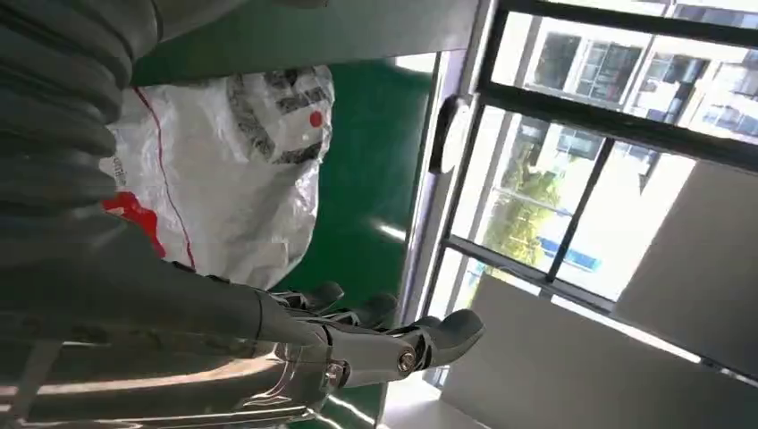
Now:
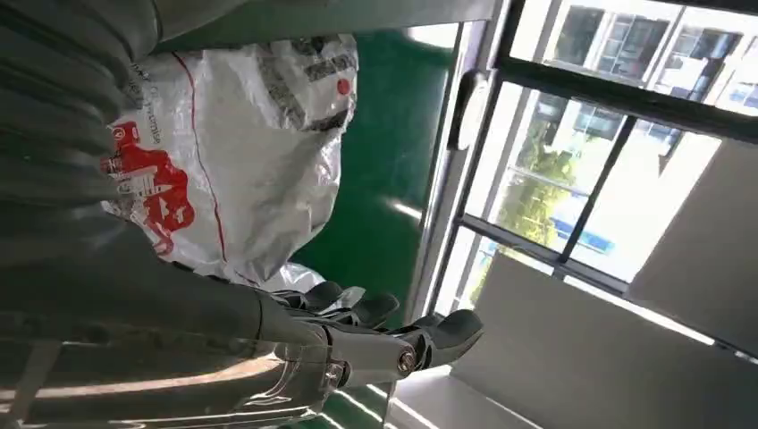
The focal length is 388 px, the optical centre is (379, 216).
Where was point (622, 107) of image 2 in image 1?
[601, 129]
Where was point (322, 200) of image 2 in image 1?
[298, 232]
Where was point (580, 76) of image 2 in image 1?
[560, 100]
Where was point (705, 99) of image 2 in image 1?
[679, 121]
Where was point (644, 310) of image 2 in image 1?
[631, 329]
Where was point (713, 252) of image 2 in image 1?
[695, 269]
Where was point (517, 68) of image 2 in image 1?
[499, 92]
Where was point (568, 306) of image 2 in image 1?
[557, 325]
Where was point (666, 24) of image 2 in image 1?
[639, 50]
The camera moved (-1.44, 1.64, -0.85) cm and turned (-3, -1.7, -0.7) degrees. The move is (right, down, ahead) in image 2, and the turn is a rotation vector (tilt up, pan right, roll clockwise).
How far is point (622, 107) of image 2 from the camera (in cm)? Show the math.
In image 1: (601, 129)
Lens distortion: small
Corrected for the turn = (601, 129) rotated by (3, 1.7, 0.7) degrees = (621, 109)
Parallax in y = 109 - 107 = 2 px, too small to triangulate
Depth by eye ≈ 302.4 cm
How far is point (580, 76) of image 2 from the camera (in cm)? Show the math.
In image 1: (560, 100)
Lens distortion: small
Corrected for the turn = (560, 100) rotated by (3, 1.7, 0.7) degrees = (579, 78)
Parallax in y = 78 - 76 = 2 px, too small to triangulate
Depth by eye ≈ 315.0 cm
